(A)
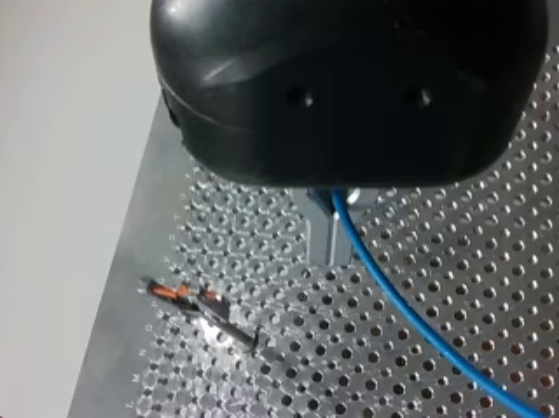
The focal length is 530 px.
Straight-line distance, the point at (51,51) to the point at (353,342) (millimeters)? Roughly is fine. The distance of the point at (51,51) from the point at (353,342) is about 466 mm.
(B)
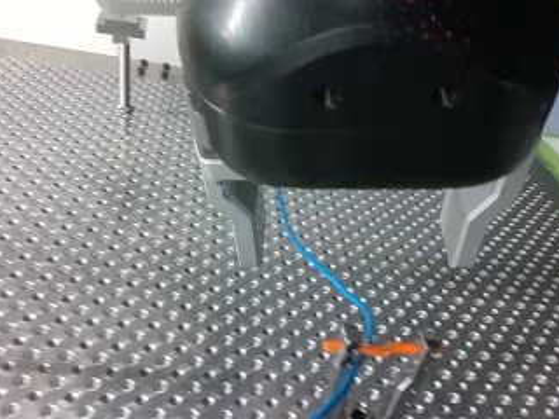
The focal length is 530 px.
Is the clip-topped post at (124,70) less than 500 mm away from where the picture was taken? No.
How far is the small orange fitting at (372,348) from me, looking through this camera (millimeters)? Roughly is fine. Looking through the camera, the small orange fitting at (372,348) is about 385 mm away.
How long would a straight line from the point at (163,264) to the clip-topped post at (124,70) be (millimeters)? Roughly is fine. From the point at (163,264) to the clip-topped post at (124,70) it is 274 mm.
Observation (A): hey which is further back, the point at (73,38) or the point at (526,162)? Checking the point at (73,38) against the point at (526,162), the farther from the camera turns out to be the point at (73,38).
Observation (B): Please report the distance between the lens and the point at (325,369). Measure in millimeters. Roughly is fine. The distance between the lens and the point at (325,369) is 369 mm.
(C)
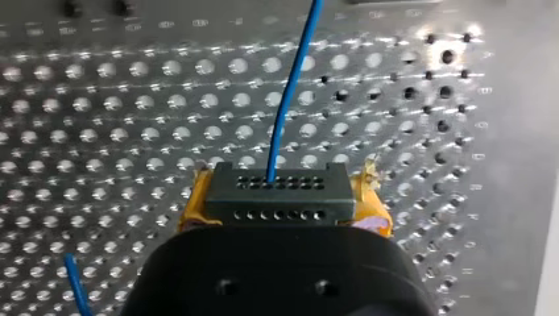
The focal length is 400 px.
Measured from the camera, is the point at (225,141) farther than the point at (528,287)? No.
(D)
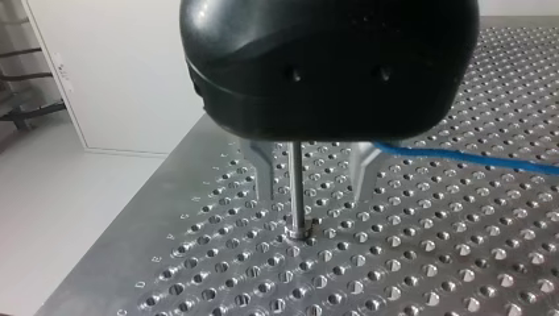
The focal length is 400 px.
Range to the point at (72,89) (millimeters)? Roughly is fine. Along the camera's viewing axis, the point at (72,89) is 1495 mm out.
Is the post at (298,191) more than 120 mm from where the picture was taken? Yes.
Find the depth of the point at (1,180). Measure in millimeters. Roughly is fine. Measured from the camera, the point at (1,180) is 1550 mm away.
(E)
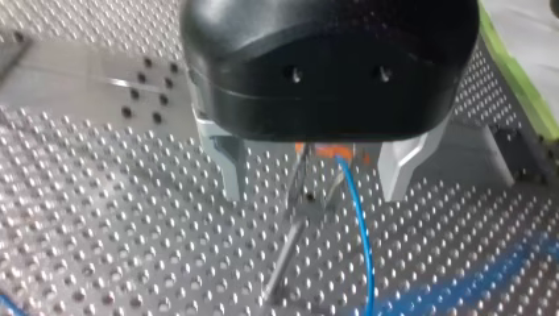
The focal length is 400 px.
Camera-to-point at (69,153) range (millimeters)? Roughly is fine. Seen from the camera, the point at (69,153) lies at a depth of 370 mm.
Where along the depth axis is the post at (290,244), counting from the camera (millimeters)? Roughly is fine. Seen from the camera, the post at (290,244) lies at a depth of 263 mm.
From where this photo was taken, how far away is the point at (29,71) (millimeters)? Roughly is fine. Looking through the camera, the point at (29,71) is about 425 mm away.
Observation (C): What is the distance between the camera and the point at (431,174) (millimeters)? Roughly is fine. The distance between the camera and the point at (431,174) comes out to 272 mm.
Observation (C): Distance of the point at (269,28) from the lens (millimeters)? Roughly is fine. Measured from the camera, the point at (269,28) is 231 mm away.
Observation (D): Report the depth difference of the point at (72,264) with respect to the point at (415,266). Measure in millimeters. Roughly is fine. The camera's distance to the point at (72,264) is greater than its distance to the point at (415,266) by 944 mm.
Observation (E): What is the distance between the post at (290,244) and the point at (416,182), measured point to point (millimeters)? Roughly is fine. Going straight from the post at (290,244) to the point at (416,182) covers 236 mm.
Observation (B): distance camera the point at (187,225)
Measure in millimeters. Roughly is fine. Looking through the camera, the point at (187,225) is about 475 mm away.
